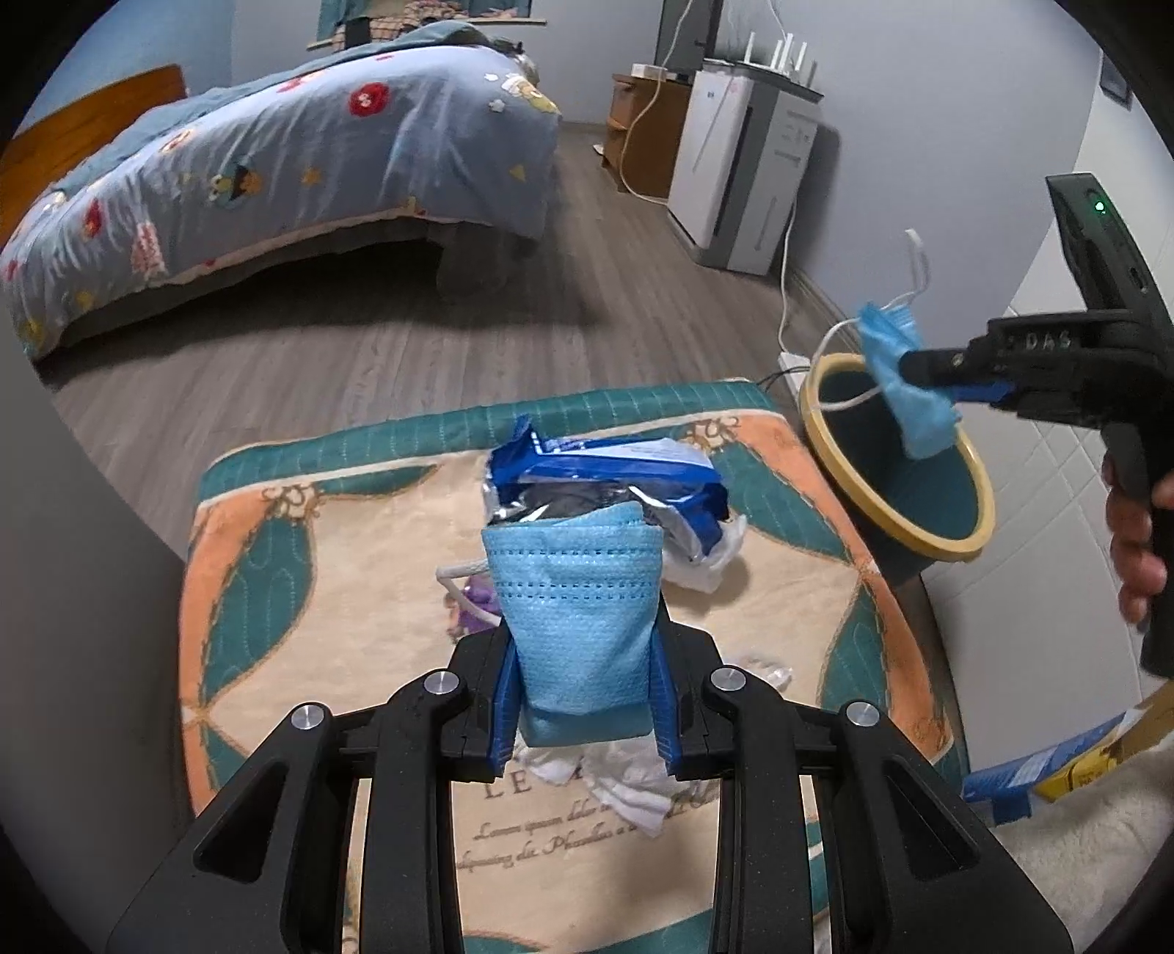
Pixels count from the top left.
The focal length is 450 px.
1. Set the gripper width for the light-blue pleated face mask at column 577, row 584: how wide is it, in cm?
3.2 centimetres or so.
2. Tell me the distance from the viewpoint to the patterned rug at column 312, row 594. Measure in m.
About 0.244 metres.
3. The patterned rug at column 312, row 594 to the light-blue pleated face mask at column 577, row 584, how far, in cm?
Somewhere around 23.3 centimetres.
